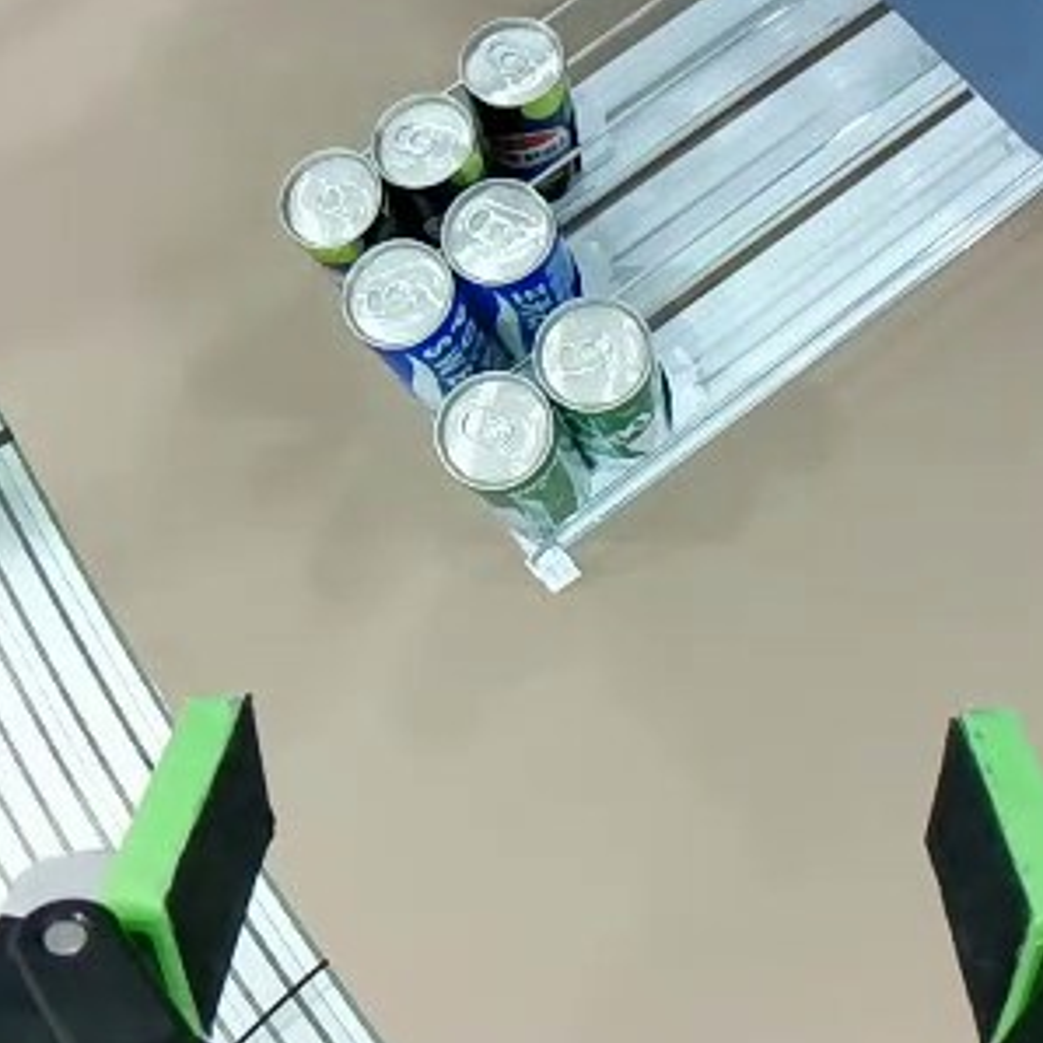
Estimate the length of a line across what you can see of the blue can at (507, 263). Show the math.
Real size ≈ 4.8 cm
Edge pixels: (470, 290), (559, 228)
Size in the image = sqrt((559 - 470)^2 + (290 - 228)^2) = 108 px
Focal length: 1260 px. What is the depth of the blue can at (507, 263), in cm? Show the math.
Depth = focal length * real size / size in the image = 1260 * 4.8 / 108 = 56.0 cm
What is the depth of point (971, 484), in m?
0.642
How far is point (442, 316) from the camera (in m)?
0.554
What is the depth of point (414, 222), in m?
0.644
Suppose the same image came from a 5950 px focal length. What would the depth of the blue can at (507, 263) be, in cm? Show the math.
Depth = focal length * real size / size in the image = 5950 * 4.8 / 108 = 264.4 cm
